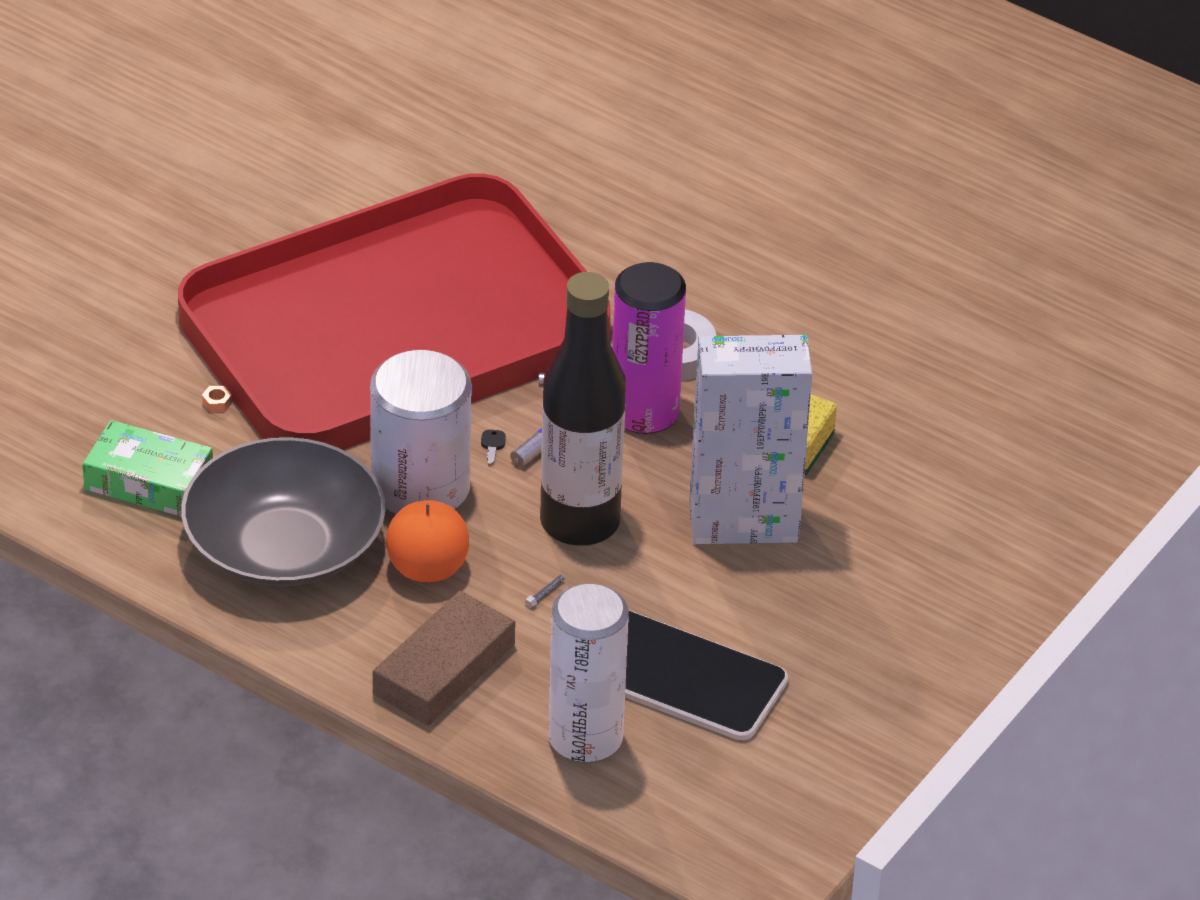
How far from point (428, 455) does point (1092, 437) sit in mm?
517

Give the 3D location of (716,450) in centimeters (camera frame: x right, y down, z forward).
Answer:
(8.5, 0.0, 352.2)

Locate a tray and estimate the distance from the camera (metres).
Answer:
(381,303), 3.766 metres

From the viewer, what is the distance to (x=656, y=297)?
3584 millimetres

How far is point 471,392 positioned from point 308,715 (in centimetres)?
33.1

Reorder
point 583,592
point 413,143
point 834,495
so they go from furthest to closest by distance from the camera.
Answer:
point 413,143, point 834,495, point 583,592

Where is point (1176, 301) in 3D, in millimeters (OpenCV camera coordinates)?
(451, -116, 3798)

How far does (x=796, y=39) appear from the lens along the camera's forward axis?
4.020m

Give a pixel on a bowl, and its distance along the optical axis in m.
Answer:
(283, 511), 3.596 m

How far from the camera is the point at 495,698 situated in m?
3.471

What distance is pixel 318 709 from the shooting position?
11.378ft

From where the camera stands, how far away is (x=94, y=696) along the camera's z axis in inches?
168.77

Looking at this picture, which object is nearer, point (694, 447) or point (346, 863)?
point (694, 447)

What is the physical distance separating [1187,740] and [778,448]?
403 millimetres

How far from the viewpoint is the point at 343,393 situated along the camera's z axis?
145.34 inches

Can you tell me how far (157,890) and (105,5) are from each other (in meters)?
0.751

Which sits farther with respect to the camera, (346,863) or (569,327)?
(346,863)

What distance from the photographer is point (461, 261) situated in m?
3.804

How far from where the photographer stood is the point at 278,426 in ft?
11.908
